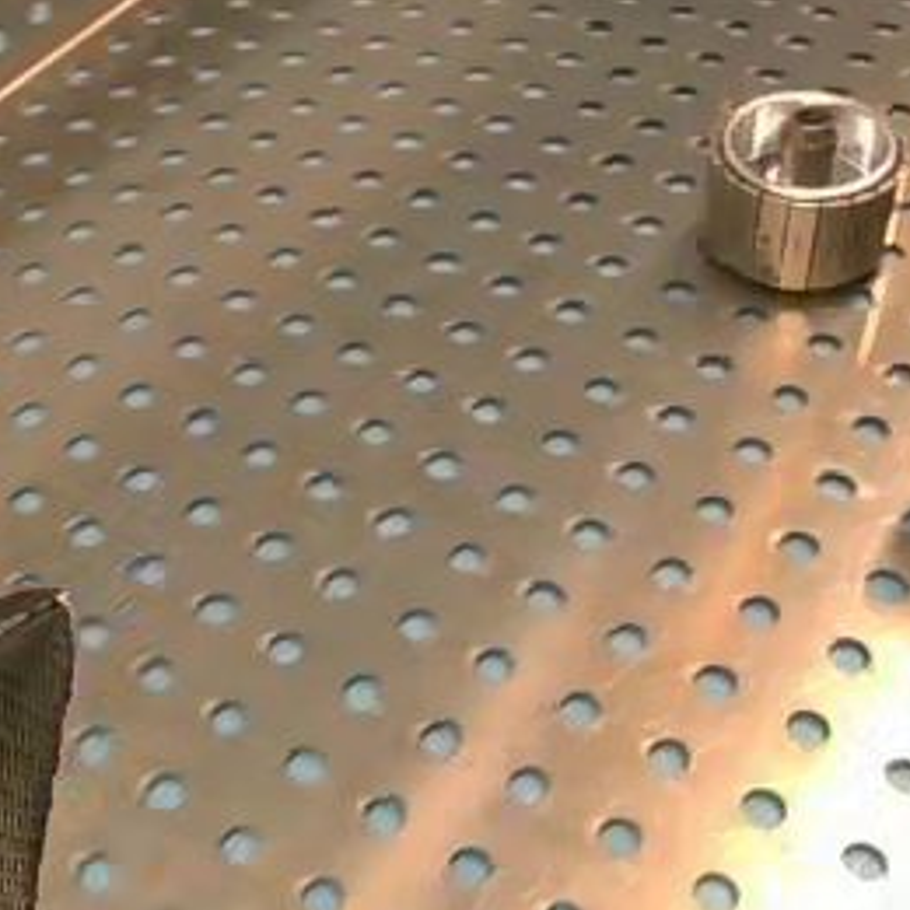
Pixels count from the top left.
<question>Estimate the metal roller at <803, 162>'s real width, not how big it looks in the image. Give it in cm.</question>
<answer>4 cm</answer>
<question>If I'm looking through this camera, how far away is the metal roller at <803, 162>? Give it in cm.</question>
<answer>27 cm</answer>
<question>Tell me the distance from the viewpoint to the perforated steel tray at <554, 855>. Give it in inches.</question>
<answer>8 in</answer>
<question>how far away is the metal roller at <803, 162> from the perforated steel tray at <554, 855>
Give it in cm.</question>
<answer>14 cm</answer>
